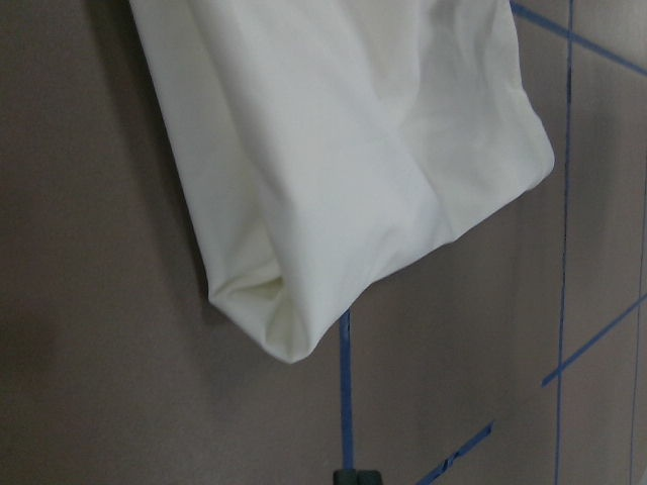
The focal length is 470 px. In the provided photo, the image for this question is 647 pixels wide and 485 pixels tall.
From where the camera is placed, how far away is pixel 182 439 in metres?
0.215

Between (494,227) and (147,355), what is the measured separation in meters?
0.318

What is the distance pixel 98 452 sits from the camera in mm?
190

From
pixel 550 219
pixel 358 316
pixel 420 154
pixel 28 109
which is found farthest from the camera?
pixel 550 219

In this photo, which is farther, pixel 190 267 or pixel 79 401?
pixel 190 267

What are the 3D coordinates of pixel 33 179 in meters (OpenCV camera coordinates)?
(-0.103, -0.024, 0.167)

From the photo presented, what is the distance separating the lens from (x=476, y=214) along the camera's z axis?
37.3 centimetres

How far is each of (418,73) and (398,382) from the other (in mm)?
211

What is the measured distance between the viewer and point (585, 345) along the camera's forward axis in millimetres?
609

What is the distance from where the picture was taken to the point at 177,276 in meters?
0.207

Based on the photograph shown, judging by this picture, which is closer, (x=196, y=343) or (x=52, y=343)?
(x=52, y=343)

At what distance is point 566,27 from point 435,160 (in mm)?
307

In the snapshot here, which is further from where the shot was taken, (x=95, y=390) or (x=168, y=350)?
(x=168, y=350)

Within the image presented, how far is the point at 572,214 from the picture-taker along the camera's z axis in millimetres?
550

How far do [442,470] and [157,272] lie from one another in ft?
0.973

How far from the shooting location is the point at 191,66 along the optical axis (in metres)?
0.199

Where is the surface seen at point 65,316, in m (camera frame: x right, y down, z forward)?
(-0.098, 0.027, 0.177)

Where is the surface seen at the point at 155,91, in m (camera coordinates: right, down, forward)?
(-0.070, -0.064, 0.195)

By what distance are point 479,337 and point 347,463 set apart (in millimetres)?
176

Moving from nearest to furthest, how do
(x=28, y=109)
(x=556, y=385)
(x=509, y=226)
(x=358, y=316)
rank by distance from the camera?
(x=28, y=109) → (x=358, y=316) → (x=509, y=226) → (x=556, y=385)

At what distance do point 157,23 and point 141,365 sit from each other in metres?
0.141

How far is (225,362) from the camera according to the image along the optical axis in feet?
0.746

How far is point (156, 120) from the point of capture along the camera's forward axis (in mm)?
196
